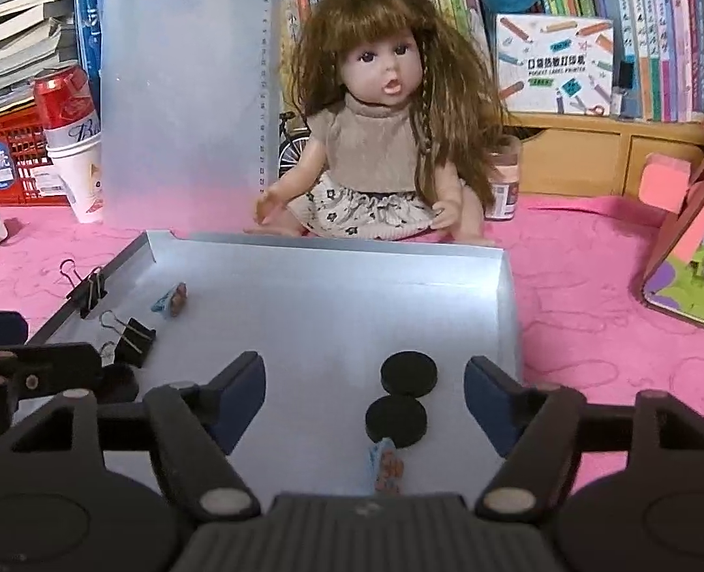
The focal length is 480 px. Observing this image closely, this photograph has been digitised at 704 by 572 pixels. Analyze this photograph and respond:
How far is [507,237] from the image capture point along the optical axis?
1.357 ft

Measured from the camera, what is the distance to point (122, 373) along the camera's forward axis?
0.28 metres

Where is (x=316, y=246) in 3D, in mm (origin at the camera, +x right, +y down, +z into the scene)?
(-27, -29, 366)

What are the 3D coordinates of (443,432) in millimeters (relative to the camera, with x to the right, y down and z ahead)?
(48, 79, 249)

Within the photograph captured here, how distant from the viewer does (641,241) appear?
388mm

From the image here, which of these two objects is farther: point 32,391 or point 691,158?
point 691,158

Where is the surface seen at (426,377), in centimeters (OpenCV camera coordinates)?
(4.2, 5.3, 27.5)

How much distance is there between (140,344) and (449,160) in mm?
278

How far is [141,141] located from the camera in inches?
18.20

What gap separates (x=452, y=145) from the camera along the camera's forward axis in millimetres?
381

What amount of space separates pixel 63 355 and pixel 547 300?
308mm

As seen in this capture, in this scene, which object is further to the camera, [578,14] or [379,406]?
[578,14]

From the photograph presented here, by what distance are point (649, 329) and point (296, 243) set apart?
27.0 centimetres

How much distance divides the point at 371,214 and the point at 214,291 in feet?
0.53

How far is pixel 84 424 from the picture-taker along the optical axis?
0.07m

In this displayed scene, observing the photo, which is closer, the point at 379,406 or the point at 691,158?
the point at 379,406

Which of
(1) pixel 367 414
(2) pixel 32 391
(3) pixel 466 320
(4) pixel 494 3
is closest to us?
(2) pixel 32 391

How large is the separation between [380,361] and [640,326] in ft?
0.61

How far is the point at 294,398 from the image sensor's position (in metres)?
0.28

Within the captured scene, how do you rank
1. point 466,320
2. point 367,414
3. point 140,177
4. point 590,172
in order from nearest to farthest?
point 367,414, point 466,320, point 590,172, point 140,177

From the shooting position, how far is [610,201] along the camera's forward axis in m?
0.43

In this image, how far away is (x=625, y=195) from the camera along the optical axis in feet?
1.42

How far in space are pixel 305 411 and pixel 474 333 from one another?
0.397 feet
